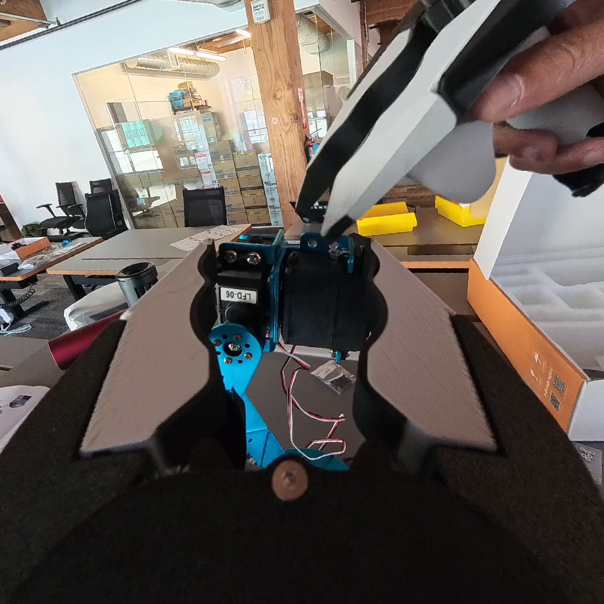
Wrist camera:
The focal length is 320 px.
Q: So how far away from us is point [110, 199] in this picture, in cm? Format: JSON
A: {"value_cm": 341.8}
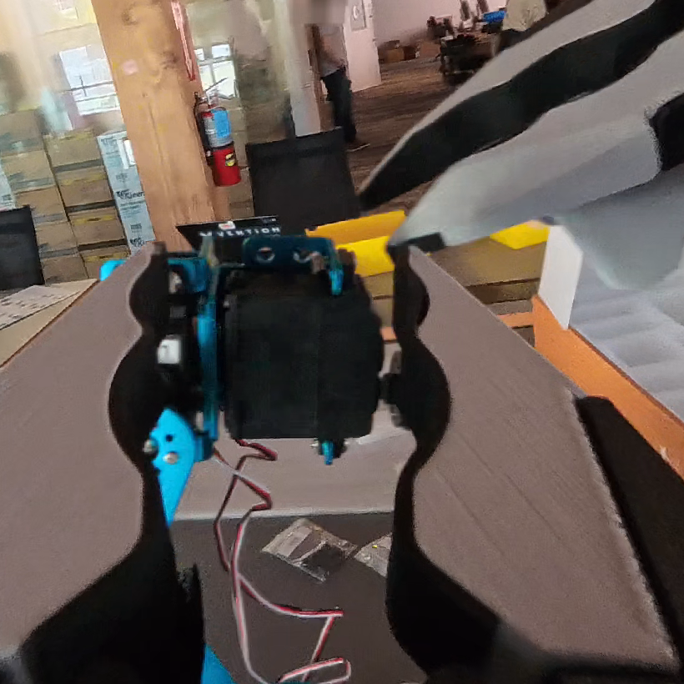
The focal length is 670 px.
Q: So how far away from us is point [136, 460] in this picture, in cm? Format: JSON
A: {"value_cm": 8.3}
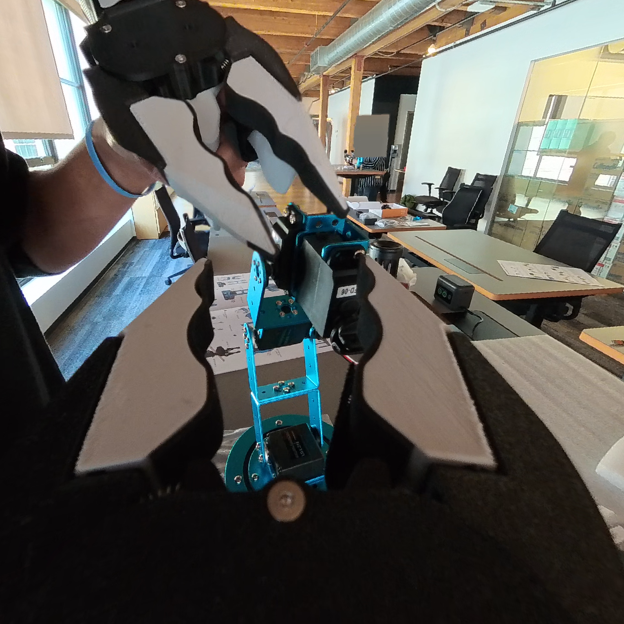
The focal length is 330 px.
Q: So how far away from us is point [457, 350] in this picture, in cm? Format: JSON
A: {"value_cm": 8.8}
